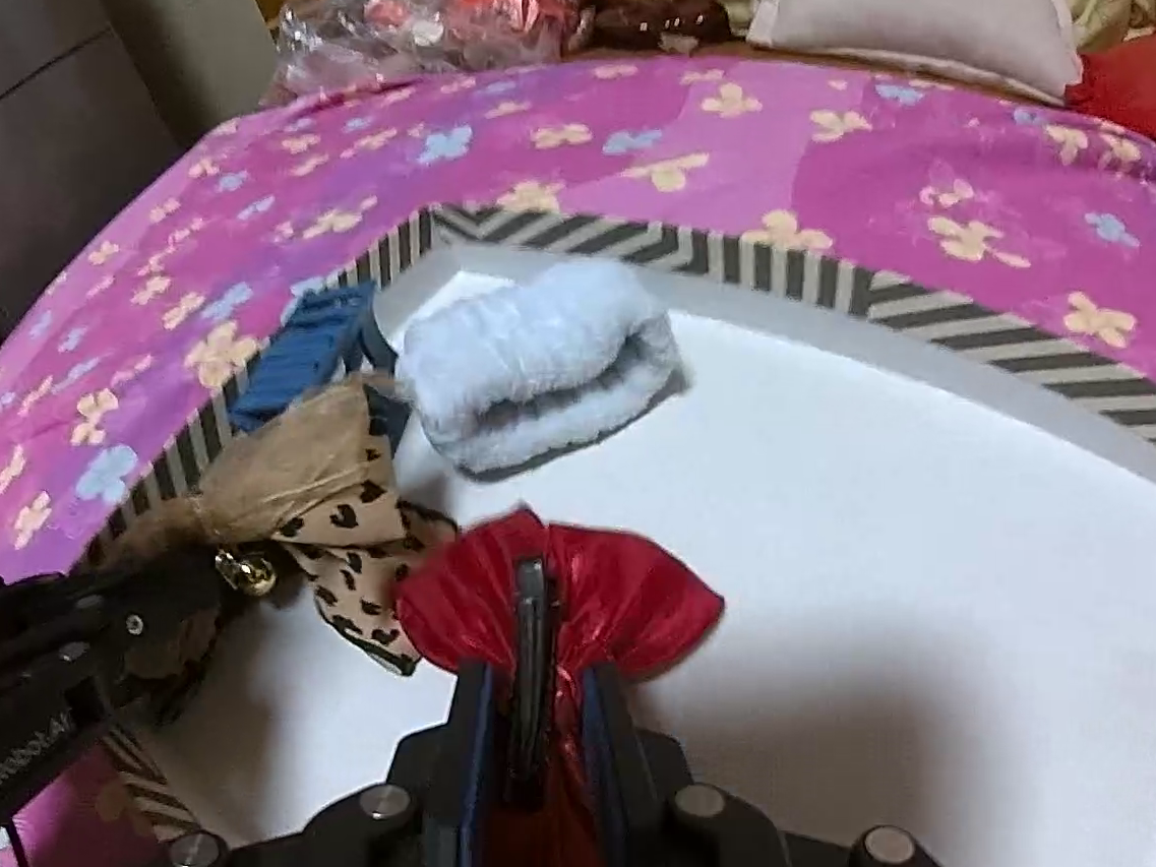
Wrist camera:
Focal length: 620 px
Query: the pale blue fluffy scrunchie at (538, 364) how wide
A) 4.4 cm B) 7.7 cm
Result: B
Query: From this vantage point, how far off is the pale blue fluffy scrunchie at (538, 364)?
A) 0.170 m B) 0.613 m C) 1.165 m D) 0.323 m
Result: A
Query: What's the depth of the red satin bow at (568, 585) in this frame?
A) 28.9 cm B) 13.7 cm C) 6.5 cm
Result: B
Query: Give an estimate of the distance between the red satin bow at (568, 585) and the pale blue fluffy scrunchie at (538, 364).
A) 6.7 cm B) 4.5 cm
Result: A
